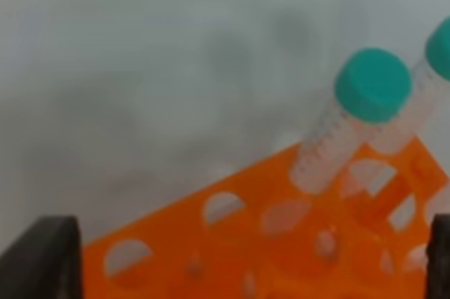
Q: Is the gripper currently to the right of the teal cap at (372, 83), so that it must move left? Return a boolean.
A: False
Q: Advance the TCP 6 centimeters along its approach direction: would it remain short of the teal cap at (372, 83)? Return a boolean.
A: True
